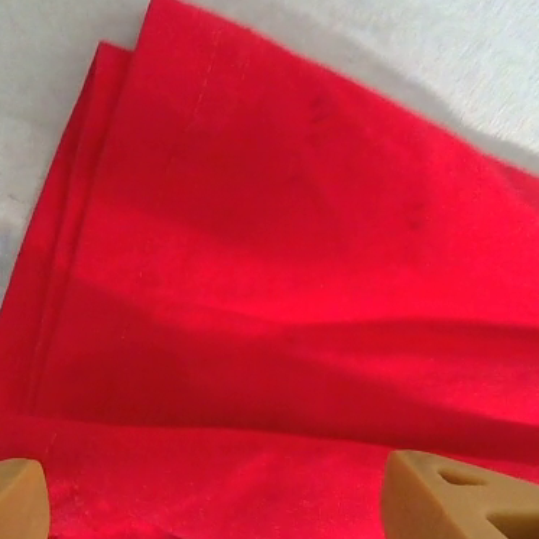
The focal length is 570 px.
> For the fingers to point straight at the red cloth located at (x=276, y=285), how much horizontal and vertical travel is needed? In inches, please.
right: 0.6 inches and up: 0.4 inches
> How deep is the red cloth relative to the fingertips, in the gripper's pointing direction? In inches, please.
2.0 inches
